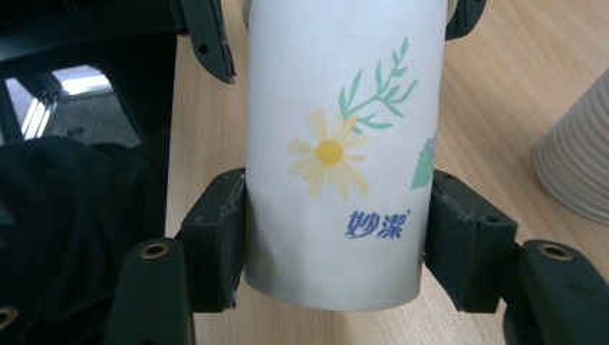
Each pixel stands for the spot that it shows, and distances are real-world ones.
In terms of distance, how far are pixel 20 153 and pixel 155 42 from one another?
0.559 ft

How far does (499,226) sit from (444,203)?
0.048 ft

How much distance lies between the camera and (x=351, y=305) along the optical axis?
7.5cm

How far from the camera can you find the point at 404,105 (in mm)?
70

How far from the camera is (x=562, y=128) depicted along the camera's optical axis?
0.183 meters

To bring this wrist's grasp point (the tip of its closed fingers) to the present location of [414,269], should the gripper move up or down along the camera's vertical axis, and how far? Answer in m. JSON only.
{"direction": "down", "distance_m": 0.019}

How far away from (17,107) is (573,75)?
1.483 metres

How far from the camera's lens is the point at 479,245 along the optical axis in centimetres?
6.9

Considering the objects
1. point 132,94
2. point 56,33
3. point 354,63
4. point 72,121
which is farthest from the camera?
point 72,121

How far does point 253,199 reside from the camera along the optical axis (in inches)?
3.24

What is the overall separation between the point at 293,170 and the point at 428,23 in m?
0.045

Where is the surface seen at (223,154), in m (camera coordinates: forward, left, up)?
(0.219, 0.056, 0.012)

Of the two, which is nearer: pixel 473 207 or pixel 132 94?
pixel 473 207

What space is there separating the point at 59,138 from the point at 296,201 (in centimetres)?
32.6

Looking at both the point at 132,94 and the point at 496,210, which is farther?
the point at 132,94

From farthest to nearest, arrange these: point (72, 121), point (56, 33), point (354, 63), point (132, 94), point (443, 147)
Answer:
point (72, 121) → point (132, 94) → point (56, 33) → point (443, 147) → point (354, 63)

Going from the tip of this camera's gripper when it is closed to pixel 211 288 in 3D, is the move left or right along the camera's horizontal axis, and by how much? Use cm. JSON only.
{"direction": "left", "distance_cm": 2.9}

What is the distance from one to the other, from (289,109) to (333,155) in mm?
15

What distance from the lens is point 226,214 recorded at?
0.235 feet

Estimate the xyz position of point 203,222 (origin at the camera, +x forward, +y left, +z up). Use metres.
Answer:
(0.068, 0.022, -0.011)

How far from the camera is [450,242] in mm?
78

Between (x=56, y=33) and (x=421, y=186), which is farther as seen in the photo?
(x=56, y=33)

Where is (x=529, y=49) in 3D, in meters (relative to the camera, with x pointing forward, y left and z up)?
(0.271, -0.197, 0.107)

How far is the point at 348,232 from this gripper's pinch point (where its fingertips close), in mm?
40

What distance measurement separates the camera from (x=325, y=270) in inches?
2.93

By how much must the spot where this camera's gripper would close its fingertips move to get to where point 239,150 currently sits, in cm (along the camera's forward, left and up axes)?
(10.8, 5.4, 2.2)

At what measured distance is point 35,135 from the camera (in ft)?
3.379
